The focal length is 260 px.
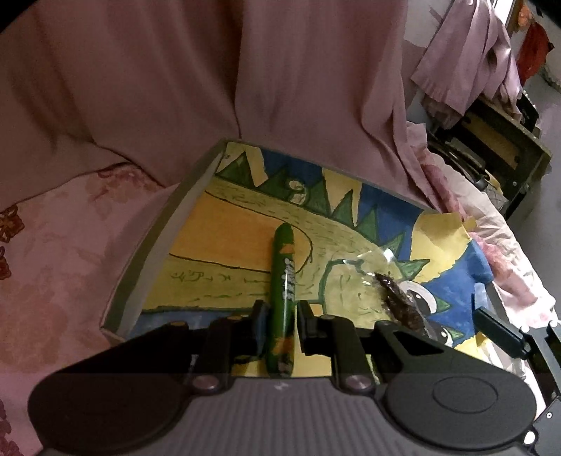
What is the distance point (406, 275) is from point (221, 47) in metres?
0.358

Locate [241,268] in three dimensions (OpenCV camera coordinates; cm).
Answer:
(-3.1, 1.9, 20.0)

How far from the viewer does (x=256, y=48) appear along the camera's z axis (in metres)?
0.264

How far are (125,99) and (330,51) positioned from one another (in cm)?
30.4

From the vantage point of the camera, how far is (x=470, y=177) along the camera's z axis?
0.453 meters

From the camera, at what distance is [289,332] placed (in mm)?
137

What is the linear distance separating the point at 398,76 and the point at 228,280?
1.333 ft

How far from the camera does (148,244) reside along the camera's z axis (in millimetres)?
159

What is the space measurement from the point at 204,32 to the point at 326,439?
375 mm

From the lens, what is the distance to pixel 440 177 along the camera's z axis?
15.10 inches

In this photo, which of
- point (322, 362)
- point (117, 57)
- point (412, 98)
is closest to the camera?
point (322, 362)

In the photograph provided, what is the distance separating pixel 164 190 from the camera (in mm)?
224

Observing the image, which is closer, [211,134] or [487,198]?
[211,134]

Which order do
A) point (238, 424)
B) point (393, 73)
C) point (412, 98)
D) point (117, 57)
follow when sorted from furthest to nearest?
1. point (412, 98)
2. point (393, 73)
3. point (117, 57)
4. point (238, 424)

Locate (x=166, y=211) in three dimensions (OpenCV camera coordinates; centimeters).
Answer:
(-8.8, -2.5, 18.3)

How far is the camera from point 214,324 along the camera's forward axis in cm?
9.4

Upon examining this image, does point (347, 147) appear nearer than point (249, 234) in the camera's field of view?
No

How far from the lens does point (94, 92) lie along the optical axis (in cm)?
18.9

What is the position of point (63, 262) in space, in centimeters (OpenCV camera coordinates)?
(-15.7, 1.3, 13.8)

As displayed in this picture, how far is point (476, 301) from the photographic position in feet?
0.779

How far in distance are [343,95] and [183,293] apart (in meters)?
0.384

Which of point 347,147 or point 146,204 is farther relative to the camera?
point 347,147
